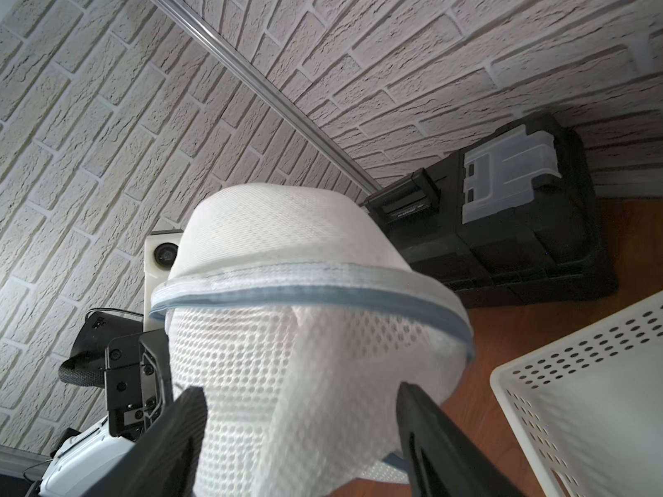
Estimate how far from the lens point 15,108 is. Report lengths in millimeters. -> Approximately 515 mm.
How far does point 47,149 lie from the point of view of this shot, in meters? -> Approximately 0.545 m.
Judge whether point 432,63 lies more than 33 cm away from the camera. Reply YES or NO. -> YES.
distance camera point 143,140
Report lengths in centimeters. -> Approximately 63.2 cm.
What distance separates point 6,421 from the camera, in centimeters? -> Approximately 55.1 cm.
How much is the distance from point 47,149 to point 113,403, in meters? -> Approximately 0.655 m.
